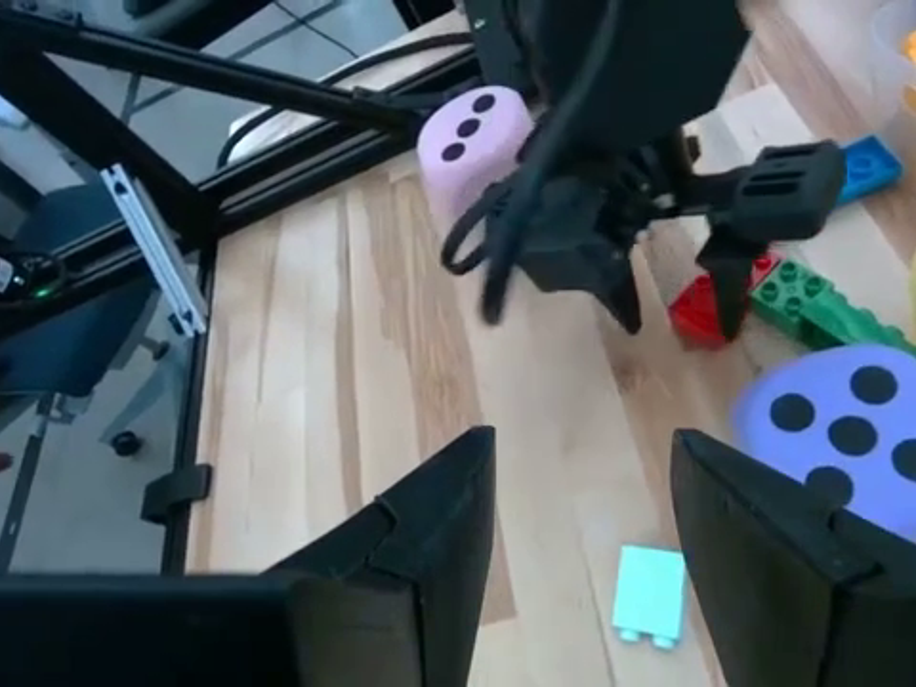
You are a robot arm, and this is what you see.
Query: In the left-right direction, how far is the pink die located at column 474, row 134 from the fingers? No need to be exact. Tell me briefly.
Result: For the pink die located at column 474, row 134: 2 inches to the left.
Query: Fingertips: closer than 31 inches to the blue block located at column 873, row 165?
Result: Yes.
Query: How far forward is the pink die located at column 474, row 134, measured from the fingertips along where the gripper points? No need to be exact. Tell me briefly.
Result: 13 inches more.
